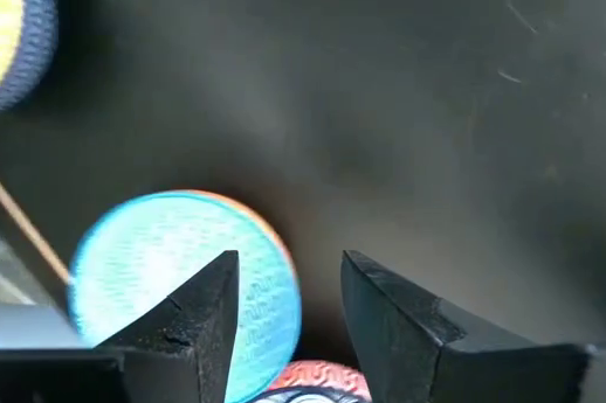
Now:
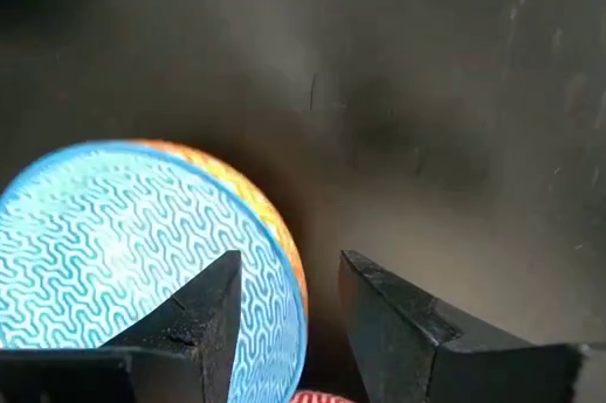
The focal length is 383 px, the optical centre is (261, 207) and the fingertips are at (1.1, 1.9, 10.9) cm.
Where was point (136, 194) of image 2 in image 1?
[168, 230]
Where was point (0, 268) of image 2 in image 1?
[77, 295]
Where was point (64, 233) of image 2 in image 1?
[118, 267]
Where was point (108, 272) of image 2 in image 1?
[147, 290]
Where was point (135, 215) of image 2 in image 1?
[167, 246]
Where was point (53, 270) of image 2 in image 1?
[110, 294]
